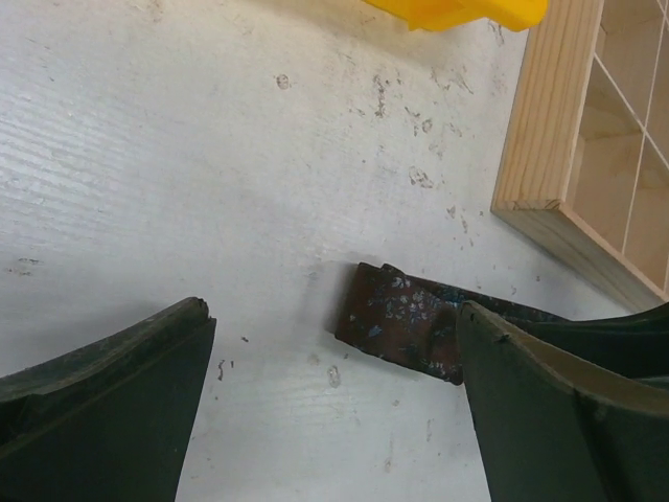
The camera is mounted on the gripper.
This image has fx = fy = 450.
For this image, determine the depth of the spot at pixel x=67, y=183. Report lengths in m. 0.156 meters
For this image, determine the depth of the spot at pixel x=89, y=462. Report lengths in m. 0.081 meters
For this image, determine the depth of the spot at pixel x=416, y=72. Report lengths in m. 0.261 meters
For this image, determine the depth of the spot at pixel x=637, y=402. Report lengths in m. 0.064 meters
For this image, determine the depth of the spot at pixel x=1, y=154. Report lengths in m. 0.145 meters
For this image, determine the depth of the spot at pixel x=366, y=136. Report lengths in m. 0.239 meters
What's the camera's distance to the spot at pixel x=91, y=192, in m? 0.161 meters
